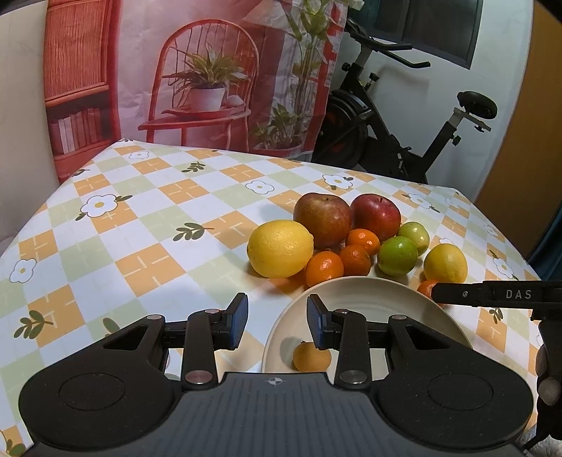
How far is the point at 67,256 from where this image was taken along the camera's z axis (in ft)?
0.727

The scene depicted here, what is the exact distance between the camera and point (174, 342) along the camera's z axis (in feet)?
0.299

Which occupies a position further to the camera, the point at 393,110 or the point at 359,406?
the point at 393,110

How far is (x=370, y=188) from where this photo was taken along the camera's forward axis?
0.475m

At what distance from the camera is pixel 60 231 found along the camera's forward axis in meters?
0.246

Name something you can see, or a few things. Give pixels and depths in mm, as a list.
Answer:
- cream plate (369,285): 237 mm
- exercise bike (378,124): 1202 mm
- printed backdrop (210,70): 729 mm

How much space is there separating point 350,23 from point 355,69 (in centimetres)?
27.7

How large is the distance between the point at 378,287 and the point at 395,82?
1.537m

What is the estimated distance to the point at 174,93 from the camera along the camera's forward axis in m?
0.693

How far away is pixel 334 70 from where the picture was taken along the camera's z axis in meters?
1.246

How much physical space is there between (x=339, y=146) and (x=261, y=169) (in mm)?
1090

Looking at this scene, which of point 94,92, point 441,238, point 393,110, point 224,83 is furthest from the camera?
point 393,110

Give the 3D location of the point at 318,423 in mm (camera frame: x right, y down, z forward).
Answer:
(9, 39, 44)

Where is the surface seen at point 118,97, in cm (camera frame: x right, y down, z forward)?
(-44.1, -39.2, 56.0)

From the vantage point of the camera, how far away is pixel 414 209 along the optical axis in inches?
17.31

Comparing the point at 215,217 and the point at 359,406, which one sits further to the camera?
the point at 215,217

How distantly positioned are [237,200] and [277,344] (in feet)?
0.746

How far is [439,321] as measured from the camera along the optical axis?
21.5cm
